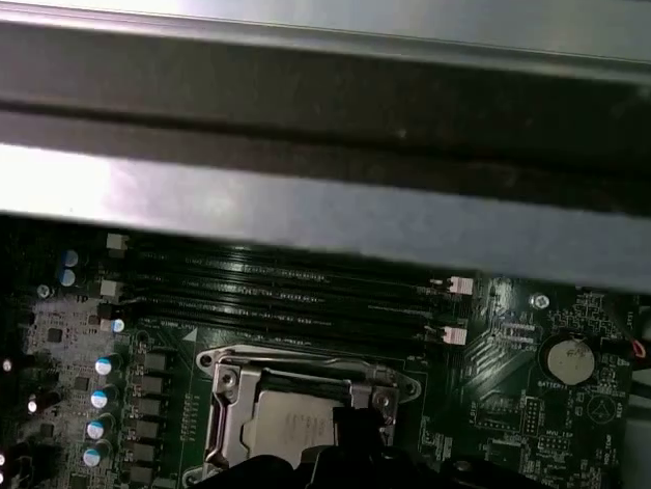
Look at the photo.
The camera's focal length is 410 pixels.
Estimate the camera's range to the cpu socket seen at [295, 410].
It's 17.7 cm away.
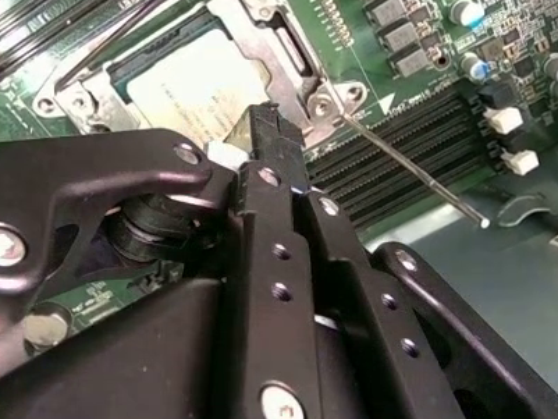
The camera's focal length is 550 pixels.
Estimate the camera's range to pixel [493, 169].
It's 21.3 cm away.
